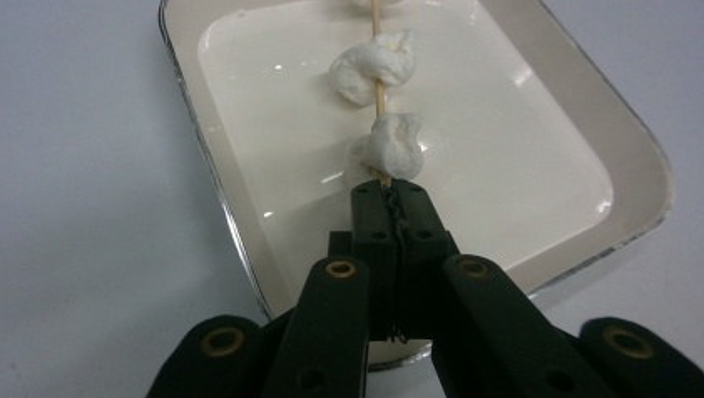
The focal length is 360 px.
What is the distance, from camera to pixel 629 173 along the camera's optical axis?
136 mm

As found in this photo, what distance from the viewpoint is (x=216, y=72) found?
5.18 inches

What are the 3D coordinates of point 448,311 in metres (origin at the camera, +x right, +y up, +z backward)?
(0.017, -0.020, -0.065)

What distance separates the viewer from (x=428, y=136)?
137mm

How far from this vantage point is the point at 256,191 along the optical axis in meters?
0.116

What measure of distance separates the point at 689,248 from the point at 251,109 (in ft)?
0.570

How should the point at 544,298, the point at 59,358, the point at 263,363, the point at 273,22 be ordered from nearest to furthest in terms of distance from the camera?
the point at 263,363 → the point at 59,358 → the point at 544,298 → the point at 273,22

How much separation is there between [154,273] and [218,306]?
2.1 cm

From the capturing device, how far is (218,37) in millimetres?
138

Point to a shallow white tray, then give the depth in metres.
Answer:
[532,141], 0.145 metres

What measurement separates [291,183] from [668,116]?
17.6 cm

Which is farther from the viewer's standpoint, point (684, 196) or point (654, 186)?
point (684, 196)

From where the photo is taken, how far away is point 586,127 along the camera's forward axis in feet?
0.480

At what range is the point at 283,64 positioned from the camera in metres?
0.139

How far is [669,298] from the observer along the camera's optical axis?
12.9cm

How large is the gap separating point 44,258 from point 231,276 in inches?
2.03

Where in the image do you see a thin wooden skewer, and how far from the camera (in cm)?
(380, 92), 12.0 cm

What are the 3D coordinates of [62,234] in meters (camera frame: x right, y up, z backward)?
(-0.084, -0.010, -0.103)

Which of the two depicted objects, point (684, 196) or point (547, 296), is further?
point (684, 196)
